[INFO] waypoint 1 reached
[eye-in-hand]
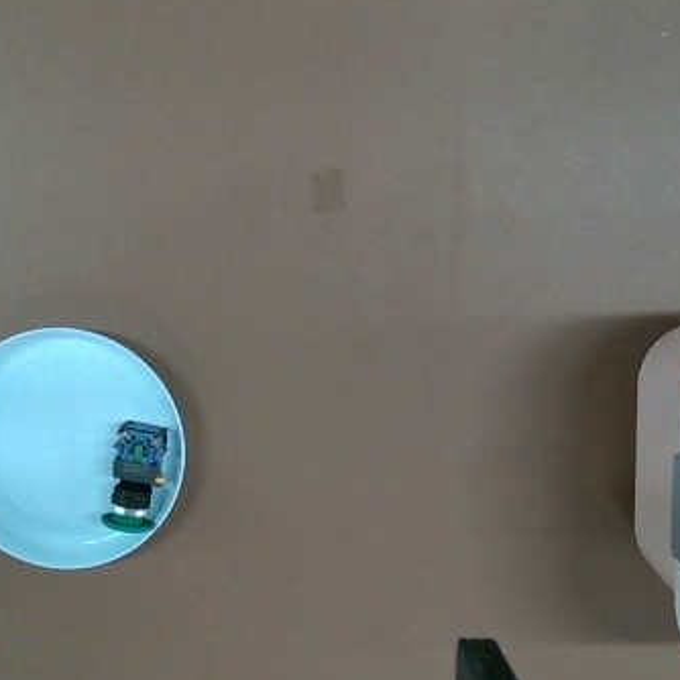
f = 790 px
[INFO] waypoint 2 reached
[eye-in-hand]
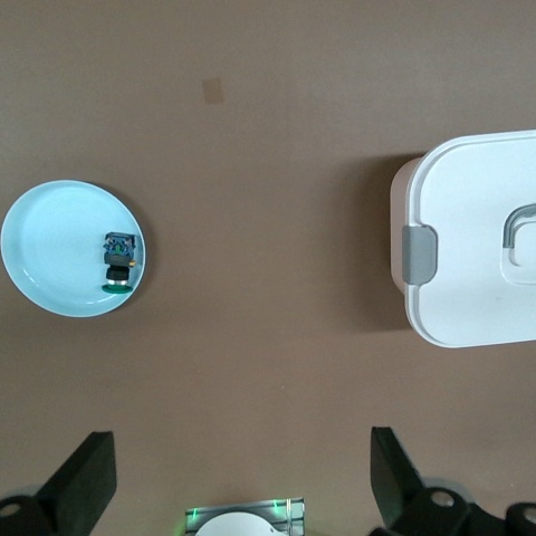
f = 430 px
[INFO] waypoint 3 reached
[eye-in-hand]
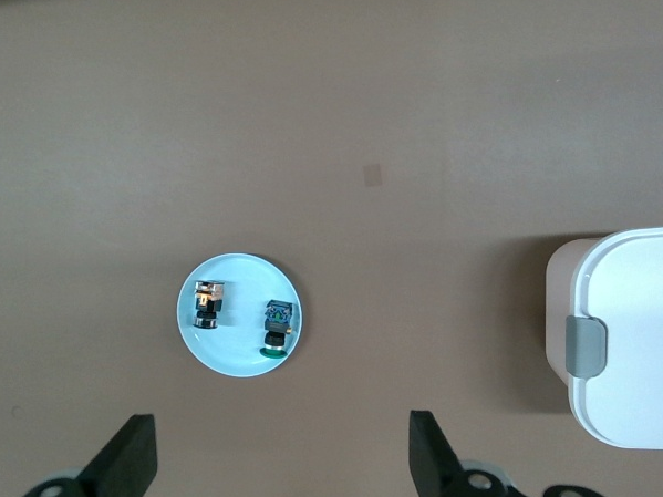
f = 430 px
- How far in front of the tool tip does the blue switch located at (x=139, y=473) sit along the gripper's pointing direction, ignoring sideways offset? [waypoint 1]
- Approximately 40.8 centimetres.
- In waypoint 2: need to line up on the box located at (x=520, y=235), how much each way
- Right: 27.9 centimetres, up: 7.6 centimetres.
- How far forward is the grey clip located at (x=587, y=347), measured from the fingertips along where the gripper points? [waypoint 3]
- Approximately 27.4 centimetres.
